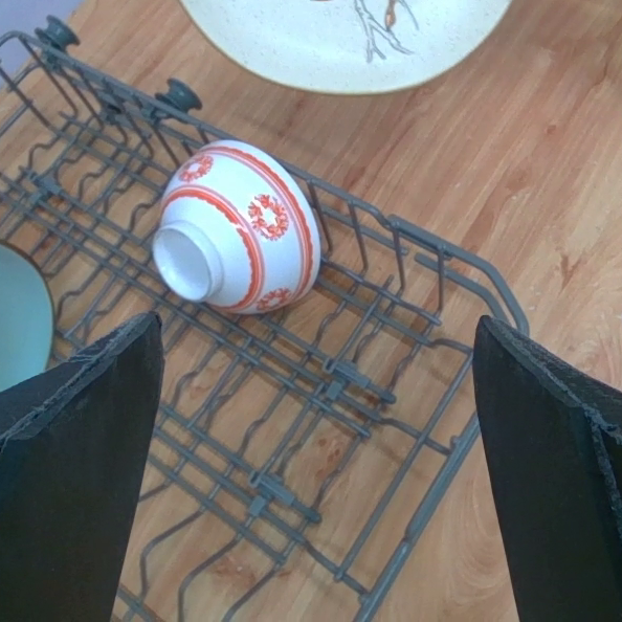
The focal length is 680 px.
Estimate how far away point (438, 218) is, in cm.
48.1
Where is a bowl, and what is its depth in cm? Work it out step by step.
Location: (239, 227)
Endpoints: (222, 309), (260, 151)
Size in pixels = √((260 − 222)² + (309 − 151)²) = 163 px
Real size ≈ 9.8 cm
Depth = focal length × real size ÷ size in pixels = 680 × 9.8 ÷ 163 = 40.9 cm
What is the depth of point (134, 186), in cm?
53.7
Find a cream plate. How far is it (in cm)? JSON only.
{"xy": [346, 18], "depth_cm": 37.3}
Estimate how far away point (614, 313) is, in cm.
43.1
